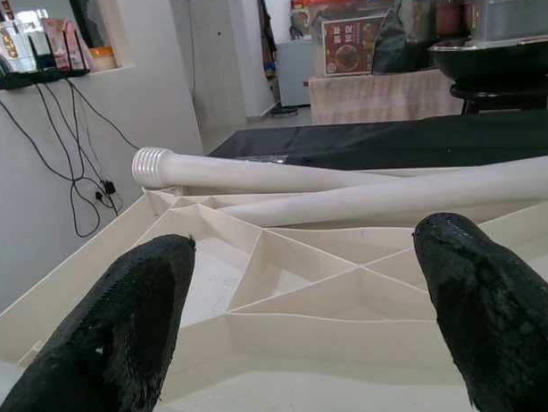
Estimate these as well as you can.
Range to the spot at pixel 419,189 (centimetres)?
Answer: 30.5 cm, roughly.
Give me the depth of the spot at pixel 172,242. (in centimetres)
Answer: Looks like 9.1 cm.
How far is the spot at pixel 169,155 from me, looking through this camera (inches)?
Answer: Looks like 16.5 in.
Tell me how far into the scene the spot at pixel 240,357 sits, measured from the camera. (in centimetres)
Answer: Close to 21.8 cm.
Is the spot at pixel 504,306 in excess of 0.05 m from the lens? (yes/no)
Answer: yes
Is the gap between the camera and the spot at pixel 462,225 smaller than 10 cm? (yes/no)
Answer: yes
